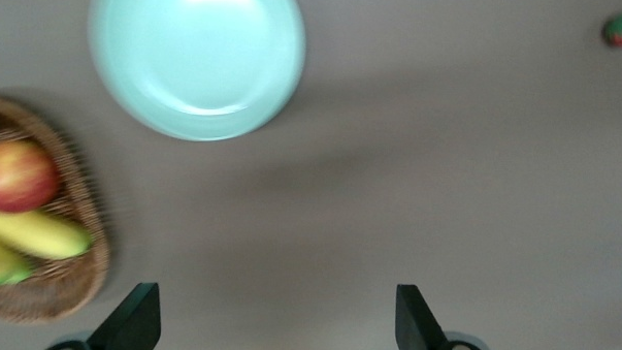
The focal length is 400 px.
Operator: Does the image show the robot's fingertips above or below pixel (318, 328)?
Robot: In the image, the robot's fingertips are above pixel (318, 328).
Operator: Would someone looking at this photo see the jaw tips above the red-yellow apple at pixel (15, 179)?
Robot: No.
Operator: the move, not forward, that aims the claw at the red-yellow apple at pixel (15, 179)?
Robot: Lining up the fingers on the red-yellow apple at pixel (15, 179) means moving them 27.3cm left and 0.6cm up.
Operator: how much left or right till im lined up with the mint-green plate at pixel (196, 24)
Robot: To line the gripper up with the mint-green plate at pixel (196, 24), it needs to move 9.9cm left.
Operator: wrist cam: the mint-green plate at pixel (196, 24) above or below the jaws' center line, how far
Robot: The up/down offset of the mint-green plate at pixel (196, 24) from the tool axis, in the end effector's frame, is 15.9cm up.
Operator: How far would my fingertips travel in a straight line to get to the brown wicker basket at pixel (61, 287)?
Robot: From the end effector fingertips to the brown wicker basket at pixel (61, 287) it is 44.3cm.
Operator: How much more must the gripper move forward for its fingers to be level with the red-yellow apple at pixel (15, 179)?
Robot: Along the gripper's pointing direction, the red-yellow apple at pixel (15, 179) lies ahead of the fingertips by 22.5cm.
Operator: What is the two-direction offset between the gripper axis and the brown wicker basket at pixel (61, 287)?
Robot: The alignment correction needed for the brown wicker basket at pixel (61, 287) in the end effector's frame is 28.6cm left and 14.2cm down.
